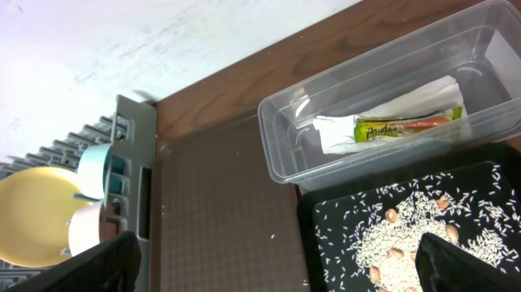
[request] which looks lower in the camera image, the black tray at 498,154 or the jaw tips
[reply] the jaw tips
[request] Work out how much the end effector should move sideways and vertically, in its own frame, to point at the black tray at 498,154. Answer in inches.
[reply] right 10.6, then down 2.7
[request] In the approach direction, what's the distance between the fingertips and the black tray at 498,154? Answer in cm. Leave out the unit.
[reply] 23.6
